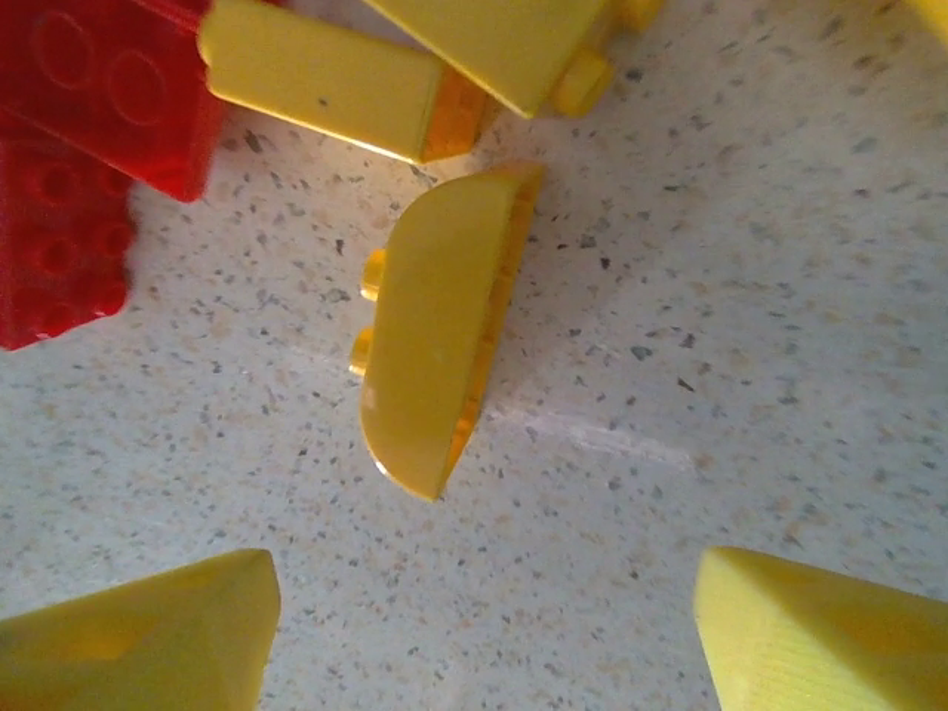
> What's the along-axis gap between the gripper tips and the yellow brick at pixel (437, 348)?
2.4 centimeters
